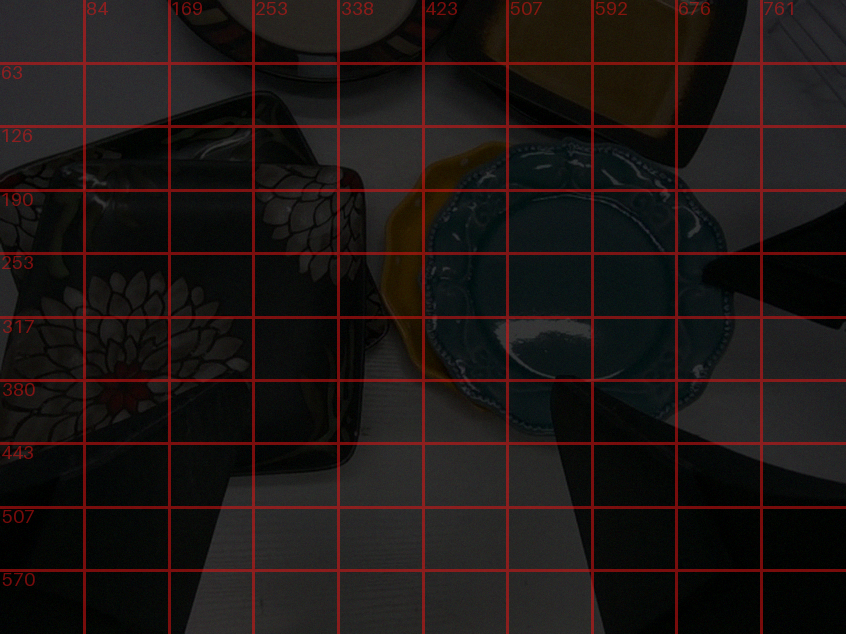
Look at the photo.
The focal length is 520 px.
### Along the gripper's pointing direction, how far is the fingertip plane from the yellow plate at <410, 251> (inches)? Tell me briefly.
7.1 inches or so.

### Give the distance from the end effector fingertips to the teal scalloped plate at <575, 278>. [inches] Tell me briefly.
approx 9.2 inches

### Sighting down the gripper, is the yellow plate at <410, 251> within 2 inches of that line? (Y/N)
N

